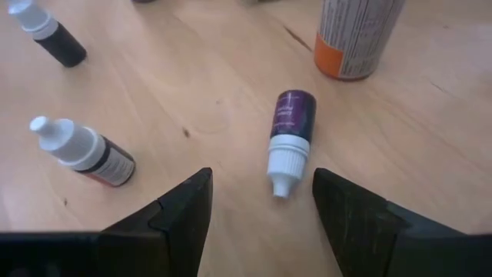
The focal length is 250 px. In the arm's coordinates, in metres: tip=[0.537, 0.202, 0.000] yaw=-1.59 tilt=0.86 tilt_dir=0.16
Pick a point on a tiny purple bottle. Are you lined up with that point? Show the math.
Tiny purple bottle: at (289, 140)
Spot straight below the gripper: (269, 181)
Gap right in the picture ≈ 0.011 m
Gap up in the picture ≈ 0.014 m
Picture right, in the arm's axes = (cos(yaw), sin(yaw)) = (cos(-1.59), sin(-1.59)) = (-0.019, -1.000)
Picture up, in the arm's axes = (-sin(yaw), cos(yaw)) = (1.000, -0.019)
Move = gap right × picture right + gap up × picture up = 0.011 × (-0.019, -1.000) + 0.014 × (1.000, -0.019) = (0.014, -0.011) m
Target = tip + move = (0.537, 0.202) + (0.014, -0.011) = (0.551, 0.191) m
Length of the move = √(0.014² + (-0.011)²) = 0.018 m
Lined up (within 0.02 m)? 0.018 < 0.02, so yes
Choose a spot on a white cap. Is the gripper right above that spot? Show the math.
White cap: at (82, 150)
Spot straight below the gripper: (269, 181)
Gap right in the picture ≈ -0.072 m
Gap up in the picture ≈ 0.009 m
Picture right, in the arm's axes = (cos(yaw), sin(yaw)) = (cos(-1.59), sin(-1.59)) = (-0.019, -1.000)
Picture up, in the arm's axes = (-sin(yaw), cos(yaw)) = (1.000, -0.019)
Move = gap right × picture right + gap up × picture up = -0.072 × (-0.019, -1.000) + 0.009 × (1.000, -0.019) = (0.010, 0.072) m
Target = tip + move = (0.537, 0.202) + (0.010, 0.072) = (0.547, 0.274) m
Length of the move = √(0.010² + 0.072²) = 0.073 m
Lined up (within 0.02 m)? 0.073 ≥ 0.02, so no
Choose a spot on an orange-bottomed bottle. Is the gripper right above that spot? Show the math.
Orange-bottomed bottle: at (354, 35)
Spot straight below the gripper: (269, 181)
Gap right in the picture ≈ 0.042 m
Gap up in the picture ≈ 0.055 m
Picture right, in the arm's axes = (cos(yaw), sin(yaw)) = (cos(-1.59), sin(-1.59)) = (-0.019, -1.000)
Picture up, in the arm's axes = (-sin(yaw), cos(yaw)) = (1.000, -0.019)
Move = gap right × picture right + gap up × picture up = 0.042 × (-0.019, -1.000) + 0.055 × (1.000, -0.019) = (0.054, -0.043) m
Target = tip + move = (0.537, 0.202) + (0.054, -0.043) = (0.591, 0.159) m
Length of the move = √(0.054² + (-0.043)²) = 0.069 m
Lined up (within 0.02 m)? 0.069 ≥ 0.02, so no
